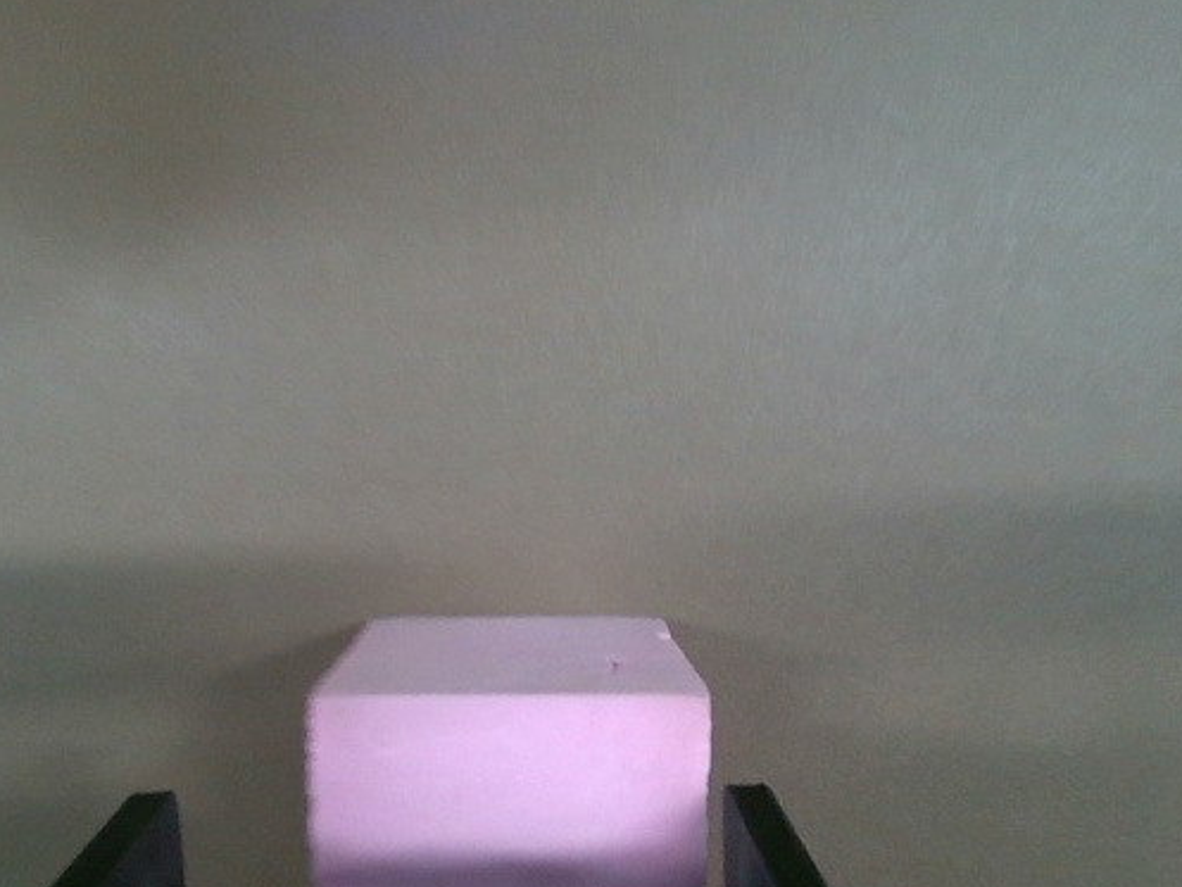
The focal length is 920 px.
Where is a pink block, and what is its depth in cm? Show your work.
Position in the image: (507, 769)
Edge pixels: (310, 825), (705, 825)
Span in pixels = 705 − 310 = 395 px
True span ≈ 5.8 cm
Depth = focal length × true span / span in pixels = 920 × 5.8 / 395 = 13.5 cm
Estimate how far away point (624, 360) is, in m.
0.195
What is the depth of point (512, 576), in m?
0.196
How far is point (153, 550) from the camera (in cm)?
19.9
